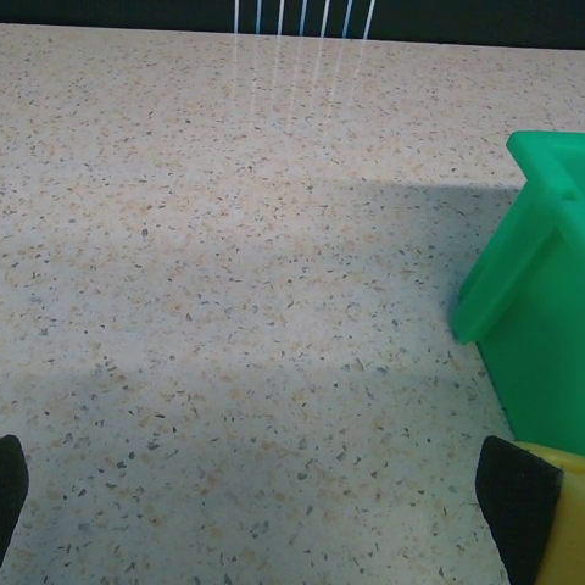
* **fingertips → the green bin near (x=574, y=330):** 10.9 cm
